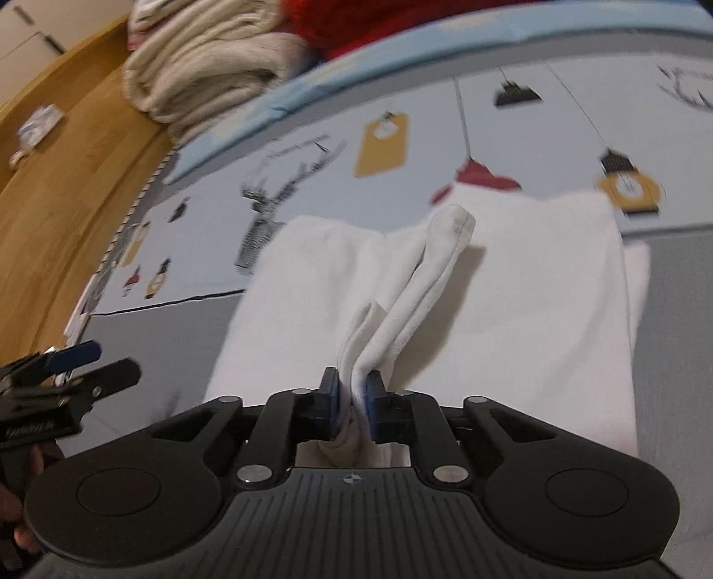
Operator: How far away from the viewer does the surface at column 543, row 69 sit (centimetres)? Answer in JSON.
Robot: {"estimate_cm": 31.3}
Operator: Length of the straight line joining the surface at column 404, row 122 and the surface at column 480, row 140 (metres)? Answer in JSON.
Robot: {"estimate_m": 0.121}
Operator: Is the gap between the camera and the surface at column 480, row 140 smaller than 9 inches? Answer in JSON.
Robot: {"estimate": false}
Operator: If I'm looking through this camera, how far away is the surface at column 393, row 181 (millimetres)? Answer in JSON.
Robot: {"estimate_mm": 327}
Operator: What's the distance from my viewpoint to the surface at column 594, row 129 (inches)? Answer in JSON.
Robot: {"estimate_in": 9.1}
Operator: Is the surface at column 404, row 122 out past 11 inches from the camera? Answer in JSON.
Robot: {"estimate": true}
